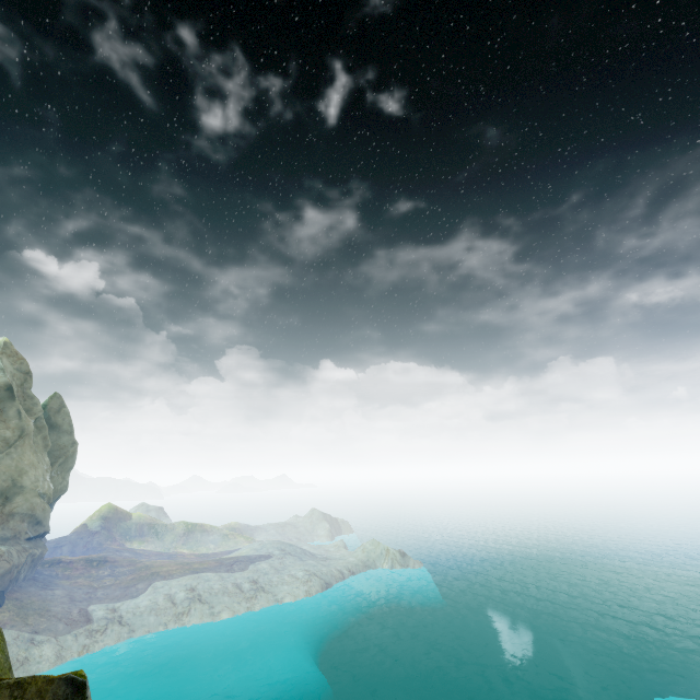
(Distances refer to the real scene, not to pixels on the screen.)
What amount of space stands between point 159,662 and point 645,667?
57542 millimetres

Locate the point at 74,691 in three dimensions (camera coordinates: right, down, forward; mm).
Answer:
(-5066, 6294, 6445)

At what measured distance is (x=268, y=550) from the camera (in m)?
55.2

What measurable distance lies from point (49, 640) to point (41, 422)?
28.6 metres

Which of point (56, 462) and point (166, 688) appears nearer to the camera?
point (166, 688)

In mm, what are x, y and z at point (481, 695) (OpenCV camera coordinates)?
(14827, 38821, 39375)

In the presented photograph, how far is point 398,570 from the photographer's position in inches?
2206

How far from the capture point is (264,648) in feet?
113

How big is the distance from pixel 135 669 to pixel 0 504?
23.1m

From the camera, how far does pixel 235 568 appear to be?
157 feet

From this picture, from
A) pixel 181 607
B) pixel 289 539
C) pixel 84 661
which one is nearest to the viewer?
pixel 84 661

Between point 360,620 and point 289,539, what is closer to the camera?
point 360,620

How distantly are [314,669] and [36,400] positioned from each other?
49.7 metres

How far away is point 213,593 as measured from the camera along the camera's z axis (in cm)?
4134

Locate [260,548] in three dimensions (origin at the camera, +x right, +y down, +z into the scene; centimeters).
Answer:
(-1420, 3162, 5575)

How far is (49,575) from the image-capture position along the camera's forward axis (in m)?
41.2

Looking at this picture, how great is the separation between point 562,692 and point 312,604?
2976 cm

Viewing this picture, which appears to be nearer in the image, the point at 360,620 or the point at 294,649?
the point at 294,649

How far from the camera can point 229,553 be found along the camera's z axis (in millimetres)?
58125

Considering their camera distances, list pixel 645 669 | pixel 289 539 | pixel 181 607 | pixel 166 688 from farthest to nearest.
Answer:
pixel 289 539, pixel 645 669, pixel 181 607, pixel 166 688

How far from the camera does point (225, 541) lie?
65938 mm

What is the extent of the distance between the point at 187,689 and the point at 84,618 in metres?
13.9

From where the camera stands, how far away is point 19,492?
1561 inches
